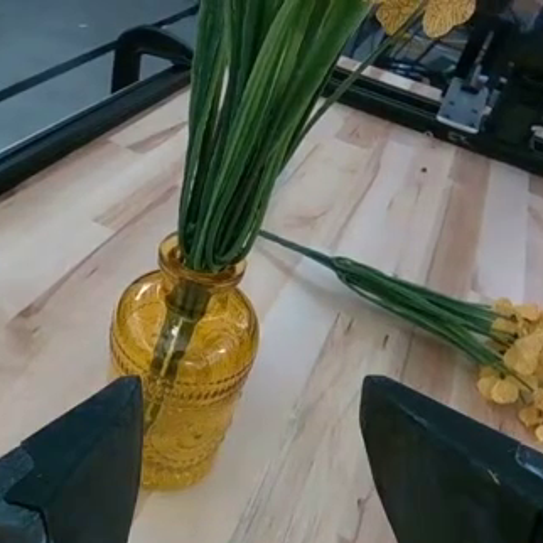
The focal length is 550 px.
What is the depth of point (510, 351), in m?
0.350
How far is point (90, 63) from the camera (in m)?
2.863
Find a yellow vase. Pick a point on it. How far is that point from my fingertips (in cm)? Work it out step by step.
Where the fingertips would meet: pixel (253, 404), depth ≈ 11.0 cm
Yellow vase: pixel (184, 322), depth ≈ 21.1 cm
Forward = object depth - fingertip depth = 21.1 - 11.0 = 10.1 cm
Right of the fingertips ≈ -1.7 cm
Down from the fingertips ≈ -1.4 cm
Straight-line distance = sqrt(forward^2 + right^2 + down^2) = sqrt(10.1^2 + (-1.7)^2 + (-1.4)^2) = 10.3 cm
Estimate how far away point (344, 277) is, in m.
0.406
